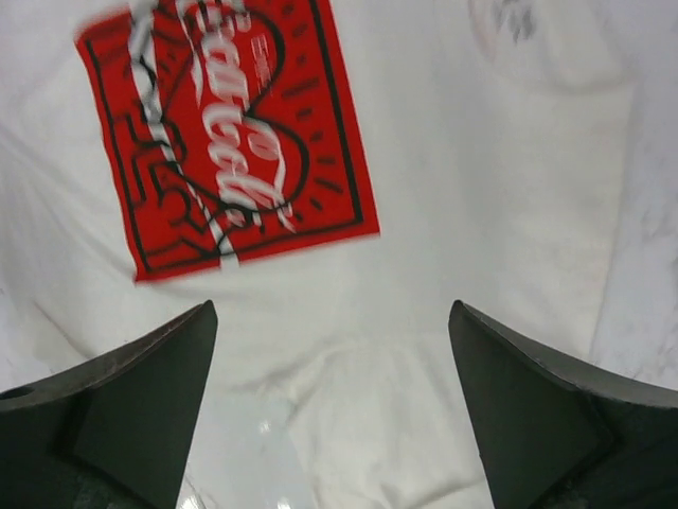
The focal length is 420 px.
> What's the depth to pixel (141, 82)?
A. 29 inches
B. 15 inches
B
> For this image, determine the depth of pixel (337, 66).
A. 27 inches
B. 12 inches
B
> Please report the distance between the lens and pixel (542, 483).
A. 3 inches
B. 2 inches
A
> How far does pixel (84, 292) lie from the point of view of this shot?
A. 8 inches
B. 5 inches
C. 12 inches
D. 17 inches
D
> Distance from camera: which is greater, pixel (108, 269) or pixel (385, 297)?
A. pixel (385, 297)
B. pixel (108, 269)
B
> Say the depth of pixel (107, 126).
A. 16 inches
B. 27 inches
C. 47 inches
A
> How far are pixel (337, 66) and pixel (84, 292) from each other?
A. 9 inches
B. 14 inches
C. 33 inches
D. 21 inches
B
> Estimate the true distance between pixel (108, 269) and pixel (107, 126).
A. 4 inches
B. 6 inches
B
